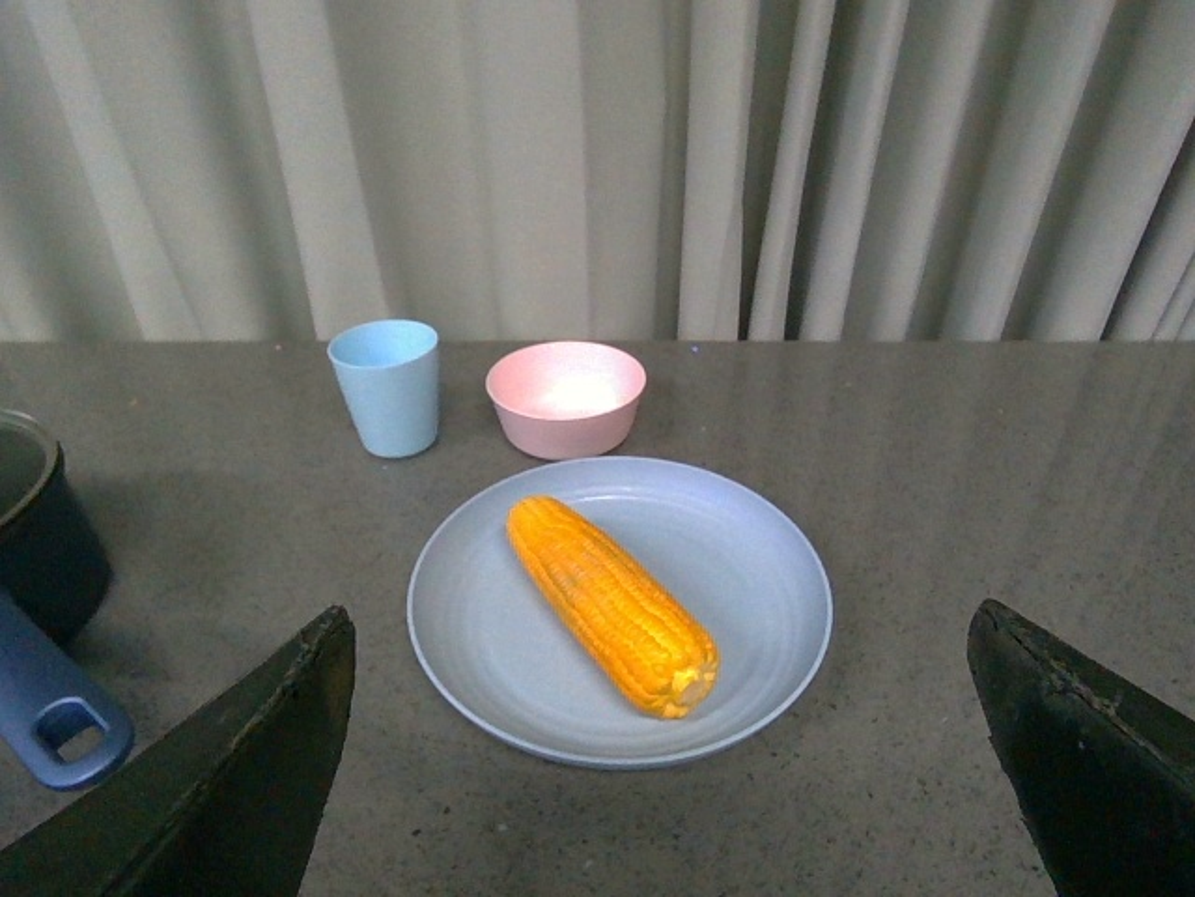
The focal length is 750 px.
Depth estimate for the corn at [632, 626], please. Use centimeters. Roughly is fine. approx. 35cm
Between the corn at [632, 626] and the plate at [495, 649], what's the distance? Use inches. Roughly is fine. approx. 3in
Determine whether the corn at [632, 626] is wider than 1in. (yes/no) yes
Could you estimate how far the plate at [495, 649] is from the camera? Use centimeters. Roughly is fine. approx. 39cm
